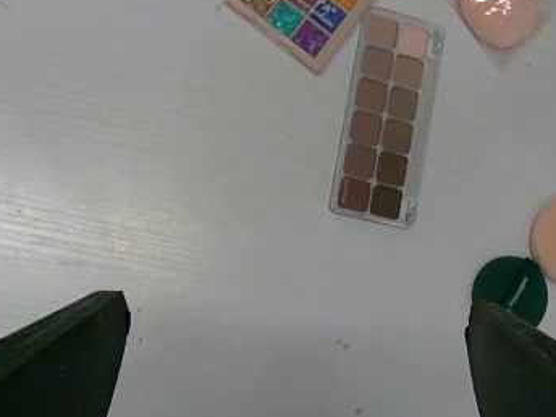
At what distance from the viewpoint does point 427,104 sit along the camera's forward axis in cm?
39.7

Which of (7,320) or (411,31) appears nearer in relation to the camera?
(7,320)

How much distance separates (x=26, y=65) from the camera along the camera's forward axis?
35.8 centimetres

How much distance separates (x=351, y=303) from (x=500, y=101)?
165mm

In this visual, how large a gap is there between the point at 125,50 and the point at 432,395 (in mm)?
270

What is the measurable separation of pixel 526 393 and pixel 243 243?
269 millimetres

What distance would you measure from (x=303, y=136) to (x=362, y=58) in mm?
62

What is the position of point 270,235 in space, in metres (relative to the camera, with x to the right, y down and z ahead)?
(-0.004, 0.016, 0.370)

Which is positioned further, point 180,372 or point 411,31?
point 411,31

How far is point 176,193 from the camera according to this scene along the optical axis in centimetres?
36.3

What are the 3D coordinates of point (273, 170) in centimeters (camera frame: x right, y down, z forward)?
(-0.2, -2.2, 37.5)

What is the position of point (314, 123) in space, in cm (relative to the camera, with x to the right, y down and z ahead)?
(2.2, -5.0, 38.2)

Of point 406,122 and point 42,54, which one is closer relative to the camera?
point 42,54

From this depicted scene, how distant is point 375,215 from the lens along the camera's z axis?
0.380 meters

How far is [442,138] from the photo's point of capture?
39.7 centimetres

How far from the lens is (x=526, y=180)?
40.5 cm

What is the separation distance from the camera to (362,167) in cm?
38.2

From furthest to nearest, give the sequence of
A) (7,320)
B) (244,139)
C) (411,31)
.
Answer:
1. (411,31)
2. (244,139)
3. (7,320)

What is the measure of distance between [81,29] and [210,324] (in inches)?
7.06

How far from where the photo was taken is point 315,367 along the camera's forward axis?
0.365m

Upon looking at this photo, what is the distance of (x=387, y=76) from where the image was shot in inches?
15.45

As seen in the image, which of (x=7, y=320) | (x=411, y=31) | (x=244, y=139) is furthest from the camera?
(x=411, y=31)

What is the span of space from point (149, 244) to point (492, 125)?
22.7 centimetres
